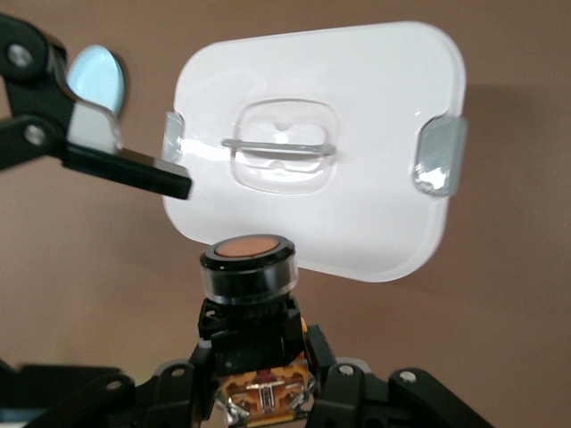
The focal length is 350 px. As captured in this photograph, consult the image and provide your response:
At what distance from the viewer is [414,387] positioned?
0.337 feet

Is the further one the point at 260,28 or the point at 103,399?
the point at 260,28

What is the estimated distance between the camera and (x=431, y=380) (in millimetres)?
108

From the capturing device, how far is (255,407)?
12.2 centimetres

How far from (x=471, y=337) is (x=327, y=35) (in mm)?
374

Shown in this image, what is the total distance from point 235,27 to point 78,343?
74.0 centimetres

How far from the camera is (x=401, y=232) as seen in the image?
11.81 inches

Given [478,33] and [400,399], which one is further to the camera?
[478,33]

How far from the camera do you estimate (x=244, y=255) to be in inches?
5.00

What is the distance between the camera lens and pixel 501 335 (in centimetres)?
39.2

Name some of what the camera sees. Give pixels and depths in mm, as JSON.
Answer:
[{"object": "round orange cap", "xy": [248, 249], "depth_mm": 134}]

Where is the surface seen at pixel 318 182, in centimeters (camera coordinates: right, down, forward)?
(3.0, -3.2, 34.0)

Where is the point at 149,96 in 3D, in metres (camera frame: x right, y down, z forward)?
(-0.270, -0.232, 0.672)

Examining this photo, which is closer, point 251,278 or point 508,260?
point 251,278

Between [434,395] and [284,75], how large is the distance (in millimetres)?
331

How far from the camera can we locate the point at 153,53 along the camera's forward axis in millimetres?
668

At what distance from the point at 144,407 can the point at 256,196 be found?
28.0 cm

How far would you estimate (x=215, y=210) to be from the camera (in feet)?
1.312
